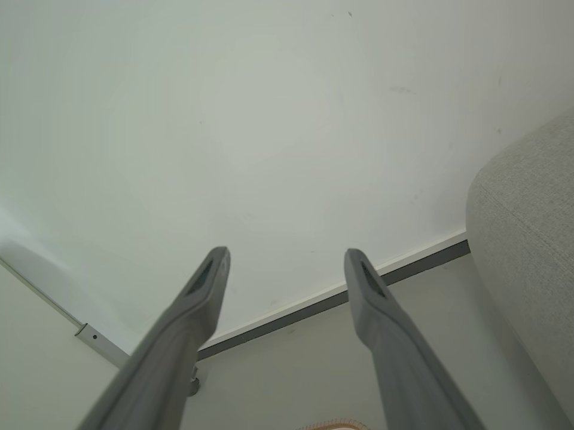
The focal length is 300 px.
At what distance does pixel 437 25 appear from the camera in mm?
515

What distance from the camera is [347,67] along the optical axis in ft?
1.85

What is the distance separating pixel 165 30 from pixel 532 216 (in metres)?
0.66

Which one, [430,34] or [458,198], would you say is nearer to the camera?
[430,34]

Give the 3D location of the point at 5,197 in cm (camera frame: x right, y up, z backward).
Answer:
(-79.8, 5.2, -80.9)

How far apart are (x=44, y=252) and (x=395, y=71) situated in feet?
3.55

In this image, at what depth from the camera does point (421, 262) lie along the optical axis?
28.74 inches

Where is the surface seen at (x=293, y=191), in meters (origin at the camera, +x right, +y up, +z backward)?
(0.015, 0.055, -0.690)

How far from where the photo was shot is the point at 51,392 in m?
0.69

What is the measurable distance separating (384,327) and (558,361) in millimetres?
288

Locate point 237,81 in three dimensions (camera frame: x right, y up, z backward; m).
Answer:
(-0.100, 0.265, -0.602)

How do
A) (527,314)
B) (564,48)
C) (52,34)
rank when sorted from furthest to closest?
(52,34) > (564,48) > (527,314)

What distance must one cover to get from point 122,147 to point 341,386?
2.443 ft

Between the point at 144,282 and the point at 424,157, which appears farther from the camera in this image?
the point at 144,282

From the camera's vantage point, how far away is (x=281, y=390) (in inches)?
27.75

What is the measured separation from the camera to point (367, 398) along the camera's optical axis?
56.0 centimetres

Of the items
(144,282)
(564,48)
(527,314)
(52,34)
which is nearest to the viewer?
(527,314)

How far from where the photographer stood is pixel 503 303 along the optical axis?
1.167 feet

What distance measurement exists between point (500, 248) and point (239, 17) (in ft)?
1.85

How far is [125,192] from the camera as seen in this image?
29.61 inches

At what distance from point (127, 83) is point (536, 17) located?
2.542 feet

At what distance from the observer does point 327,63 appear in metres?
0.56
